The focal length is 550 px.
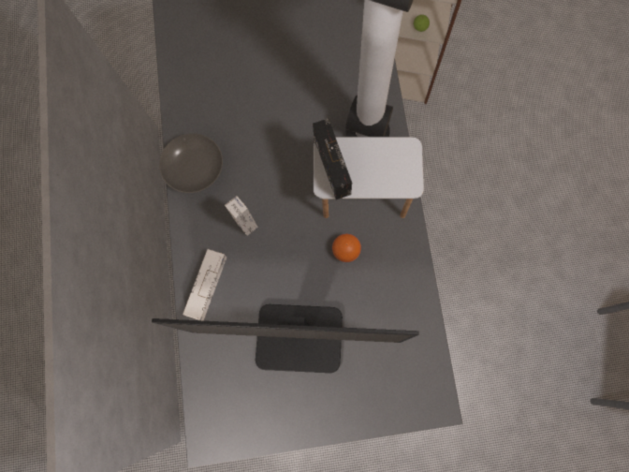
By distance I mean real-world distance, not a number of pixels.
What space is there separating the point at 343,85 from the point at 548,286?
1.370 metres

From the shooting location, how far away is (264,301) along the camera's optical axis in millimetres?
1482

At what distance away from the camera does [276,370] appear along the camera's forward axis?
143.0 cm

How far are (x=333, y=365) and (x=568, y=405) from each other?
1355 mm

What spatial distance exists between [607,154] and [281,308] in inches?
73.56

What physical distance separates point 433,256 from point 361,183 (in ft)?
3.910

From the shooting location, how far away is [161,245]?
2396 mm

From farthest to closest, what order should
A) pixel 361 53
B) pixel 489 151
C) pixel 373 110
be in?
pixel 489 151 > pixel 373 110 > pixel 361 53

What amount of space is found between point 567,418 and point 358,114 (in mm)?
1638

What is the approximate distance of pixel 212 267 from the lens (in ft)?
4.822

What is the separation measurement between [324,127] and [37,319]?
1777 mm

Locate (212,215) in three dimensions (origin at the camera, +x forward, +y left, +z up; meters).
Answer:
(1.544, 0.282, 0.055)

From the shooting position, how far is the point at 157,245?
7.684 ft

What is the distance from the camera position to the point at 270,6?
1.693 m

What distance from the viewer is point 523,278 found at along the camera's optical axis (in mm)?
2381

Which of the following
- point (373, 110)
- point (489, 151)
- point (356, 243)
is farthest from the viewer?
point (489, 151)

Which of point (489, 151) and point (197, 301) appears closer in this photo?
point (197, 301)

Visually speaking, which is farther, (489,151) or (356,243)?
(489,151)

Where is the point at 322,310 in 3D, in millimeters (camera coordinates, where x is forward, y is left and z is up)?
(1460, -21, -196)

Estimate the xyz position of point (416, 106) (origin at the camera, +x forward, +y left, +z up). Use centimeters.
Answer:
(259.2, -48.4, 61.3)

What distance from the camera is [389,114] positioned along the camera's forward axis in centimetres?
142.5

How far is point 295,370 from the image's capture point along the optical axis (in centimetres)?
142.7

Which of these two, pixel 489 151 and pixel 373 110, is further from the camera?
pixel 489 151
